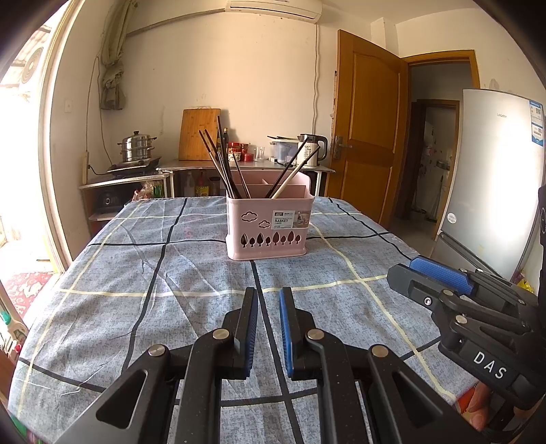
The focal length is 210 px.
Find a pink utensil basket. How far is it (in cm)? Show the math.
Location: (264, 229)
Endpoints: (227, 215), (310, 216)
Span in the image = √((310 - 227)² + (216 - 215)²) = 83 px
True span ≈ 14.2 cm
Distance from the camera = focal length × true span / span in the image = 210 × 14.2 / 83 = 35.9 cm
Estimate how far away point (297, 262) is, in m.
0.366
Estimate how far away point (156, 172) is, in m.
1.182
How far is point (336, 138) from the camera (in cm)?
139.5
